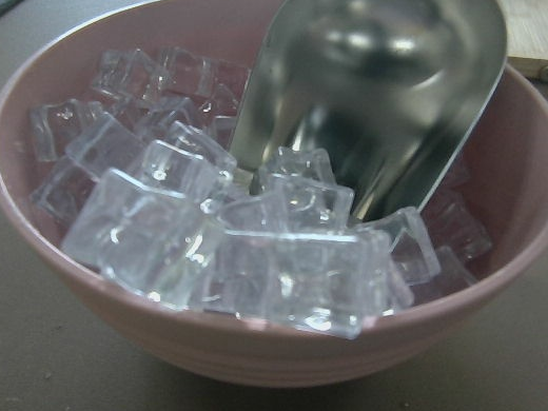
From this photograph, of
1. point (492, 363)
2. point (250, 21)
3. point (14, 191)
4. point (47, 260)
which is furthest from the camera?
point (250, 21)

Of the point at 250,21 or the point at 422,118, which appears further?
the point at 250,21

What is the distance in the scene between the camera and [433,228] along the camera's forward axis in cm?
21.6

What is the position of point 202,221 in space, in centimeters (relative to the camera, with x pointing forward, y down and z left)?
(15.0, 0.5, 2.2)

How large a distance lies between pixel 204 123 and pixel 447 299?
6.06 inches

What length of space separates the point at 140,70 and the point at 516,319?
21.0 centimetres

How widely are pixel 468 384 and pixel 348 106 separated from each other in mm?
128

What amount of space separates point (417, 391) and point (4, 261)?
20.9 cm

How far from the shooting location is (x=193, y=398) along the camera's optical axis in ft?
0.662

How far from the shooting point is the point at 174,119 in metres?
0.228

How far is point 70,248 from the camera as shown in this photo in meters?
0.145

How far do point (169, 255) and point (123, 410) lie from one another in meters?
0.094

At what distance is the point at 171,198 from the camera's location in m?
0.156

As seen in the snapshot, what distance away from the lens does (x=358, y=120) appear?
0.669 feet

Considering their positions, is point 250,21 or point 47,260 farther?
point 250,21

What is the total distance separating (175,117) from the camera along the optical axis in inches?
8.97

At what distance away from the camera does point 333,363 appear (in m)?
0.134

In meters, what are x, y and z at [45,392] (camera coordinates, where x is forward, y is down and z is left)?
(0.204, 0.078, 0.095)

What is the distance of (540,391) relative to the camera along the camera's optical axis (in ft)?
0.670

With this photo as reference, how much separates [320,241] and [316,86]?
0.094 metres

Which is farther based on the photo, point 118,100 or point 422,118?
point 118,100

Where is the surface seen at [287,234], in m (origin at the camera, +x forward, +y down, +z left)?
(0.146, 0.009, -0.004)

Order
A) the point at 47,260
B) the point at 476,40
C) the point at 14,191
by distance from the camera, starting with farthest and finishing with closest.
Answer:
the point at 476,40 → the point at 14,191 → the point at 47,260
